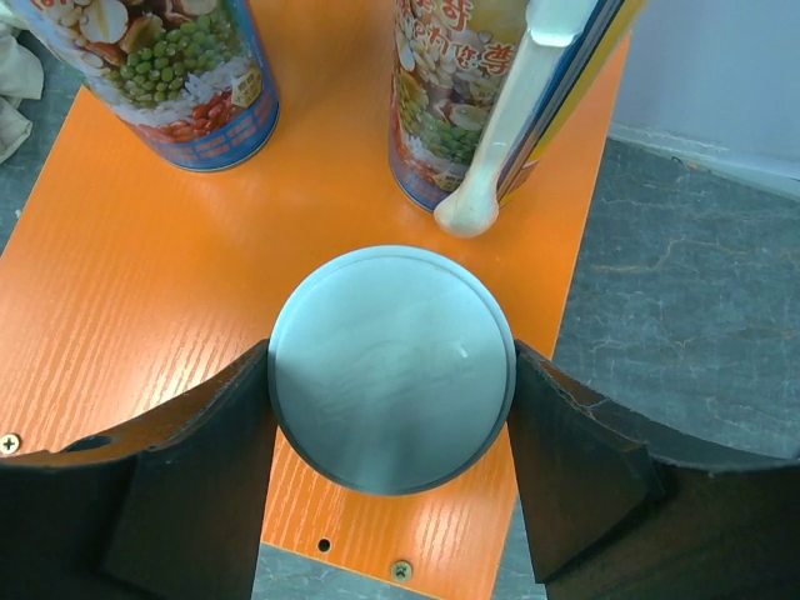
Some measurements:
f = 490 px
The side offset from the fingertips to the tall labelled can located at column 179, row 68 works out to 7 centimeters left.
The z-distance from the camera to the pale plastic lid is 13 centimeters.
From the end effector fingertips to the pale-lidded can located at column 454, row 44 it is 9 centimeters.
The image puts the tall labelled can located at column 179, row 68 at a depth of 16 centimeters.
